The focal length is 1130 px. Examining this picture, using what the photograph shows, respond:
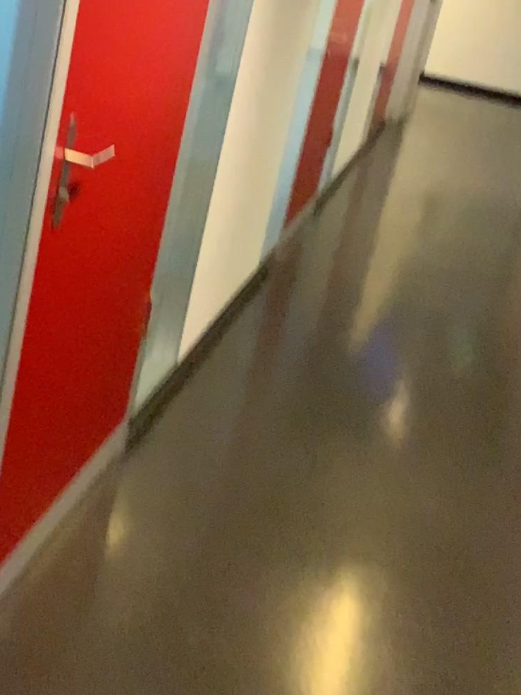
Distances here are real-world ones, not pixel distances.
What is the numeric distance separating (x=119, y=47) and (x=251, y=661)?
138 cm

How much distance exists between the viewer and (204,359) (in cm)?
409

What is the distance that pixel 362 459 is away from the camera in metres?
3.66

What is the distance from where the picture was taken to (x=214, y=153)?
336cm

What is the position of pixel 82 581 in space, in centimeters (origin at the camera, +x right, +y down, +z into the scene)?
(-42, 55, 272)

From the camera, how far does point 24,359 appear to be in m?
2.28

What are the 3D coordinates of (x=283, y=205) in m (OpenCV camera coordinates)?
(0.10, -0.62, 4.92)

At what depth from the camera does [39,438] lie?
2.56m

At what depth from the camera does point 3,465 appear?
240 cm

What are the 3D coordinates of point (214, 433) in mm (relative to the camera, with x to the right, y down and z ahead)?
(-145, 267, 3577)

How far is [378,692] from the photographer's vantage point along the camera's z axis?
2611 millimetres

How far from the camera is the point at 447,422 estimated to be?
406 centimetres

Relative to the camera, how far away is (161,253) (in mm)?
3222
